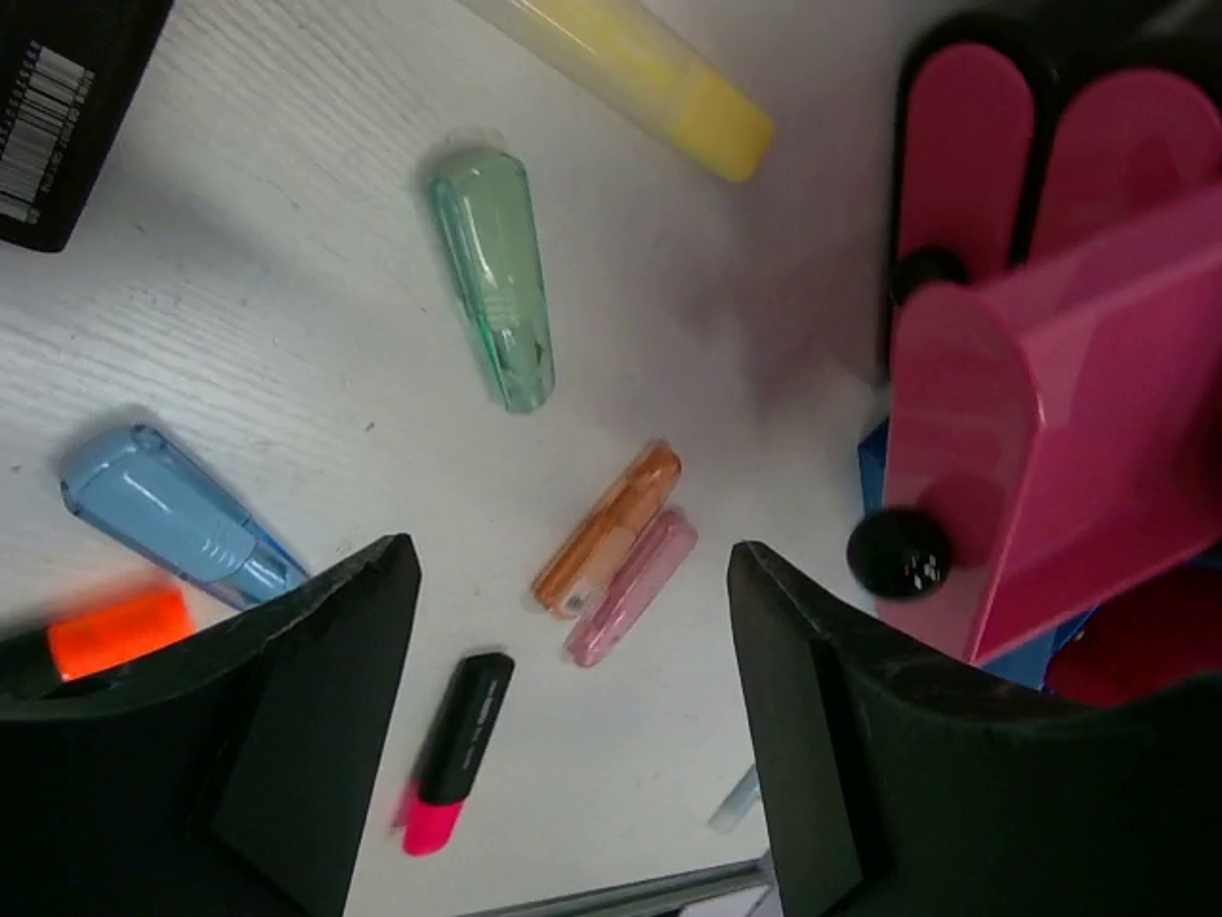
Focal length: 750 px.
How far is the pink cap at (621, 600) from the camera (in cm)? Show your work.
Real span ≈ 8.6 cm
Edges: (575, 663), (684, 518)
Span in the image = √((684 − 575)² + (663 − 518)²) = 181 px
Distance = focal length × real span ÷ span in the image = 750 × 8.6 ÷ 181 = 35.6 cm
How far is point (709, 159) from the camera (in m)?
0.24
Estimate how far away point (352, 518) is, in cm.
24.4
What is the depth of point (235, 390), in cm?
20.0
